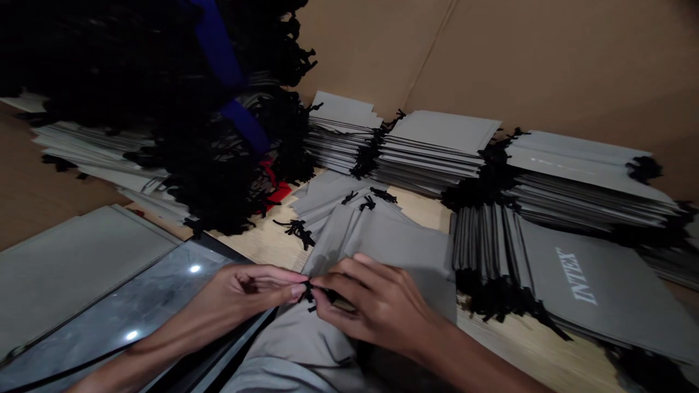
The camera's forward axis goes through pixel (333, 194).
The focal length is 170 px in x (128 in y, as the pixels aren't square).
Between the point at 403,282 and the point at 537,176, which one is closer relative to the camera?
the point at 403,282

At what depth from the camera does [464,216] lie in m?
0.327

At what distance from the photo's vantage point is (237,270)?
203mm

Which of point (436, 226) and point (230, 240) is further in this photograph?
point (436, 226)

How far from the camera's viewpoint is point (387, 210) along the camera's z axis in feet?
1.108

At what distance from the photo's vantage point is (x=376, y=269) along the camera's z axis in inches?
7.40

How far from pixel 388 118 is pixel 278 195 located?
44.6 cm

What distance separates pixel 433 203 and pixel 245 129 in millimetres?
404

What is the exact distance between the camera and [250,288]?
0.223m

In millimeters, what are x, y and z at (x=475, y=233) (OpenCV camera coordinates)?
(233, 84, 282)

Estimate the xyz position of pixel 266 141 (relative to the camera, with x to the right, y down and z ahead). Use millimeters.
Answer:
(-104, -108, 265)

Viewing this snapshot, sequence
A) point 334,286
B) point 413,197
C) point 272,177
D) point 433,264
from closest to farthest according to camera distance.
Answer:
1. point 334,286
2. point 433,264
3. point 272,177
4. point 413,197

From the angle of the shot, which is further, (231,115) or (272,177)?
(272,177)

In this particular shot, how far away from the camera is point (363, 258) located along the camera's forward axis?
0.203 m

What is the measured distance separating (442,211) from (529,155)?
0.198m

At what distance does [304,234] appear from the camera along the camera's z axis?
28.3 centimetres

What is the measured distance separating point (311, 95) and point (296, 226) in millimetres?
555

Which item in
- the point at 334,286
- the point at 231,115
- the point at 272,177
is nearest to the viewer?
the point at 334,286

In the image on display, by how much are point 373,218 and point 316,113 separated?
0.403 m

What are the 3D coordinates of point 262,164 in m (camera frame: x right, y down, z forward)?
(-0.119, -0.068, 0.288)

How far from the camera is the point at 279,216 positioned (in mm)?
329

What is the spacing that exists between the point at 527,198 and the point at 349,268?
0.354 m

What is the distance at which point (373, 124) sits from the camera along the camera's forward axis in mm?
491
